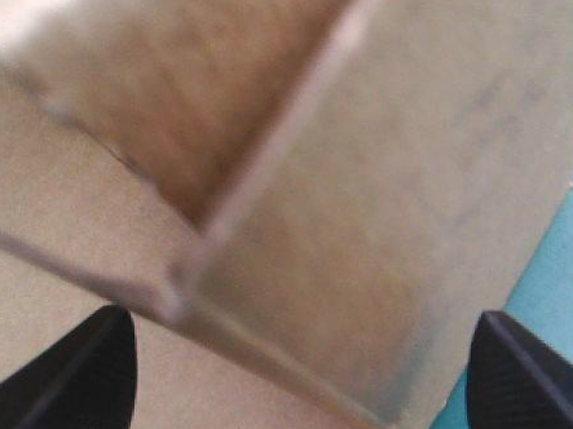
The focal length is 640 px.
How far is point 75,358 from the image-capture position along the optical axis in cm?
9.7

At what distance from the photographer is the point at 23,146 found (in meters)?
0.298

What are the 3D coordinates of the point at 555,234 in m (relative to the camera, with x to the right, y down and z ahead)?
(0.091, 0.007, 0.217)

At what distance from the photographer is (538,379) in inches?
3.67

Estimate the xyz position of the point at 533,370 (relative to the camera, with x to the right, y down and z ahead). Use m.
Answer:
(0.036, 0.023, 0.096)

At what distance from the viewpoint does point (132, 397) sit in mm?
121

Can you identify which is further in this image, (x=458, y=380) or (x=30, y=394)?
(x=458, y=380)

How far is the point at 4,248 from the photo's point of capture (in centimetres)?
28.1

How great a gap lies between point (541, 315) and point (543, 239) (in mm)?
26

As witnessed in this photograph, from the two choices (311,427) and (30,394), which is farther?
(311,427)

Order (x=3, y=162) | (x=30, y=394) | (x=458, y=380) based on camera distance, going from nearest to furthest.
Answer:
(x=30, y=394)
(x=458, y=380)
(x=3, y=162)

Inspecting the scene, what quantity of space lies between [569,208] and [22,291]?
0.716 feet

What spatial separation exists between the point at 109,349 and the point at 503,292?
0.414ft

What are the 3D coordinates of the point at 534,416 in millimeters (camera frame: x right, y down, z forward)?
(36, 29, 94)

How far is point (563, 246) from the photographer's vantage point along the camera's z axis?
21.5 cm

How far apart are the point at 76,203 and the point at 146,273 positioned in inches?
1.92

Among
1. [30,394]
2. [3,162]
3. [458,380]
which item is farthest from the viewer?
[3,162]

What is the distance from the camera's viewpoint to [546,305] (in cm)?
21.2

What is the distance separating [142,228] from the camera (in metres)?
0.264

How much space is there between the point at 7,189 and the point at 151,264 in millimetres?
87

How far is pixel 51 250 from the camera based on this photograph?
276 mm

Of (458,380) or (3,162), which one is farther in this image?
(3,162)
